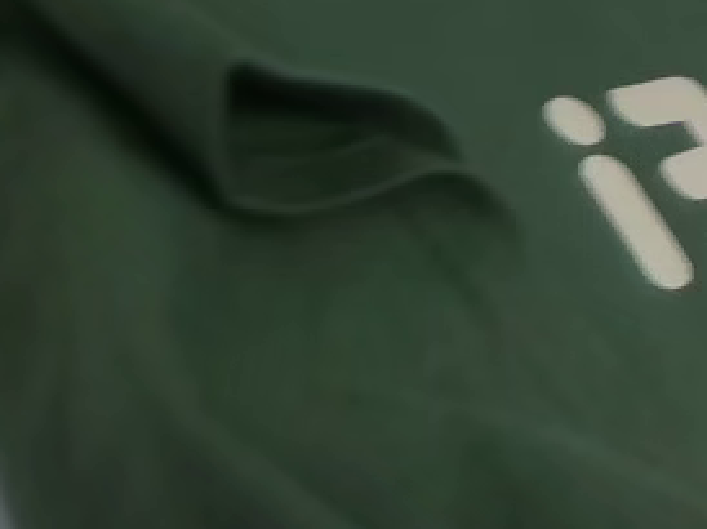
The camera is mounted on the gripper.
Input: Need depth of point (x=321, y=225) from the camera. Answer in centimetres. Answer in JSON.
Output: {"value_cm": 27.3}
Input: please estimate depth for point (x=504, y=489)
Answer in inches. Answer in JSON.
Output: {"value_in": 9.8}
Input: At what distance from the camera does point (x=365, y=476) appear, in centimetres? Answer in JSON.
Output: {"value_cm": 24.3}
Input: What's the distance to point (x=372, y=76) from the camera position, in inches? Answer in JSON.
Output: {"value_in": 12.5}
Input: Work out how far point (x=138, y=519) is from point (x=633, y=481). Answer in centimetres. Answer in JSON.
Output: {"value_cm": 8.4}
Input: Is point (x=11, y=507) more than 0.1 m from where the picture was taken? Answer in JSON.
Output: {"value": true}
